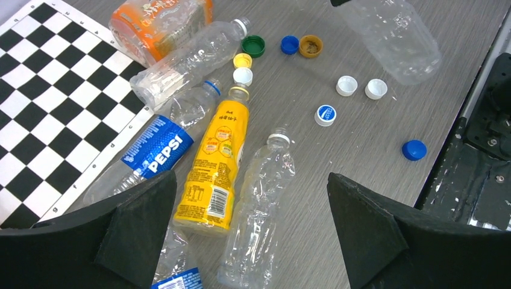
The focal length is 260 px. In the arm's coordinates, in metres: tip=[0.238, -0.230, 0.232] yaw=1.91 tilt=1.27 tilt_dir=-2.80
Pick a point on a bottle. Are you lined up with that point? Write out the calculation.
Bottle: at (176, 129)
Spot straight below the gripper: (251, 215)
Error right in the picture ≈ -0.098 m
Error up in the picture ≈ 0.108 m
Picture right, in the arm's axes = (cos(yaw), sin(yaw)) = (cos(1.91), sin(1.91)) = (-0.333, 0.943)
Picture up, in the arm's axes = (-sin(yaw), cos(yaw)) = (-0.943, -0.333)
Move = error right × picture right + error up × picture up = -0.098 × (-0.333, 0.943) + 0.108 × (-0.943, -0.333) = (-0.069, -0.128) m
Target = tip + move = (0.238, -0.230) + (-0.069, -0.128) = (0.169, -0.358) m
Length of the move = √((-0.069)² + (-0.128)²) = 0.145 m
Lined up (within 0.02 m)? 0.145 ≥ 0.02, so no
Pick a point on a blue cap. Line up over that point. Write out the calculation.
Blue cap: at (414, 147)
Spot straight below the gripper: (251, 215)
Error right in the picture ≈ 0.239 m
Error up in the picture ≈ 0.102 m
Picture right, in the arm's axes = (cos(yaw), sin(yaw)) = (cos(1.91), sin(1.91)) = (-0.333, 0.943)
Picture up, in the arm's axes = (-sin(yaw), cos(yaw)) = (-0.943, -0.333)
Move = error right × picture right + error up × picture up = 0.239 × (-0.333, 0.943) + 0.102 × (-0.943, -0.333) = (-0.176, 0.191) m
Target = tip + move = (0.238, -0.230) + (-0.176, 0.191) = (0.062, -0.039) m
Length of the move = √((-0.176)² + 0.191²) = 0.260 m
Lined up before the move (within 0.02 m)? 0.260 ≥ 0.02, so no
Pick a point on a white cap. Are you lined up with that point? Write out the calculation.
White cap: at (376, 87)
Spot straight below the gripper: (251, 215)
Error right in the picture ≈ 0.200 m
Error up in the picture ≈ 0.205 m
Picture right, in the arm's axes = (cos(yaw), sin(yaw)) = (cos(1.91), sin(1.91)) = (-0.333, 0.943)
Picture up, in the arm's axes = (-sin(yaw), cos(yaw)) = (-0.943, -0.333)
Move = error right × picture right + error up × picture up = 0.200 × (-0.333, 0.943) + 0.205 × (-0.943, -0.333) = (-0.260, 0.120) m
Target = tip + move = (0.238, -0.230) + (-0.260, 0.120) = (-0.022, -0.110) m
Length of the move = √((-0.260)² + 0.120²) = 0.286 m
Lined up (within 0.02 m)? 0.286 ≥ 0.02, so no
